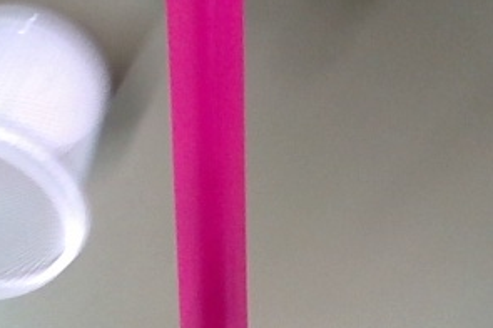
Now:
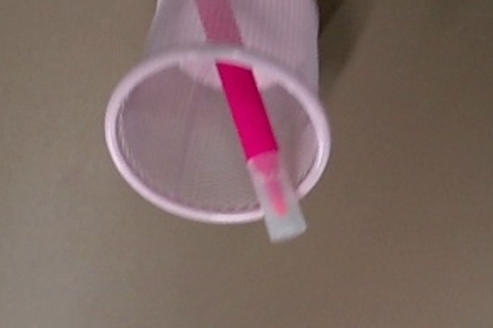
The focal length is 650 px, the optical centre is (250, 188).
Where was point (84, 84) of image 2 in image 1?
out of view
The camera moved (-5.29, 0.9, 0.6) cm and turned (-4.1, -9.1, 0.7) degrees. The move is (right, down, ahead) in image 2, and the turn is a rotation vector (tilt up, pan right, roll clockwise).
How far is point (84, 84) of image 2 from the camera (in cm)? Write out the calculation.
Match in image 1: out of view, so can't triangulate
Depth ≈ 35.7 cm
